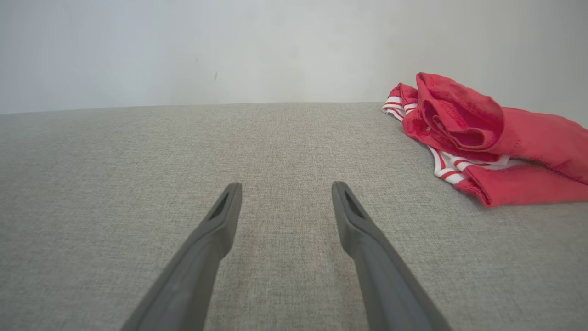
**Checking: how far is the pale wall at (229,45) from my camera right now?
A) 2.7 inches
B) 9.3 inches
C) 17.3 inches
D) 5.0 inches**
C

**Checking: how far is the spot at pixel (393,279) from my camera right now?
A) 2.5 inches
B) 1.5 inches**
A

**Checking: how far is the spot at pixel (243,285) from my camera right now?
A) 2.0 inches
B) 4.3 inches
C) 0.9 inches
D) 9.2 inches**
B

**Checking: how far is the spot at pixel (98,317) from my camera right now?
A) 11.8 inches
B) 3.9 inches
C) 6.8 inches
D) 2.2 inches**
B

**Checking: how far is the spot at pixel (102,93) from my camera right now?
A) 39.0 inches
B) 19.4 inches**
B

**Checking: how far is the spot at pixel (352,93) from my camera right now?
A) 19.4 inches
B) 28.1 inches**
A

